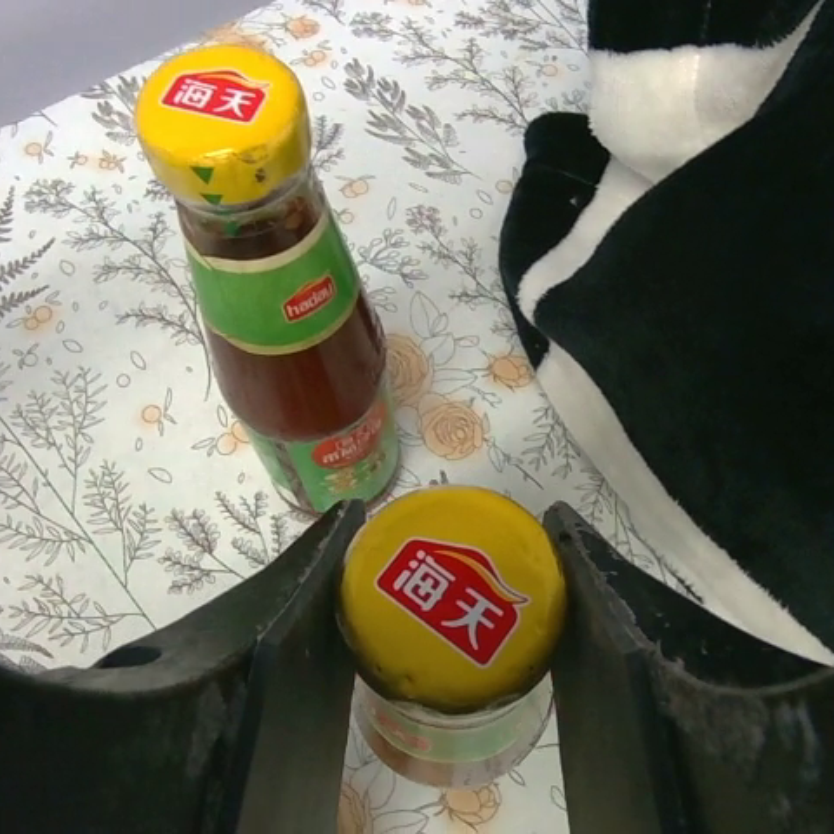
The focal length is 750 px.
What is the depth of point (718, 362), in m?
0.202
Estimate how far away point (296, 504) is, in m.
0.288
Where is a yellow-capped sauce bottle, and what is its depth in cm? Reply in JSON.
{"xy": [452, 608], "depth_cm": 10.2}
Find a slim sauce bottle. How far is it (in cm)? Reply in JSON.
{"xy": [294, 330], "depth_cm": 18.5}
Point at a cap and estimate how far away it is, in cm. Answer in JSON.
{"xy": [221, 99], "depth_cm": 14.2}
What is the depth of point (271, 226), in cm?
16.0
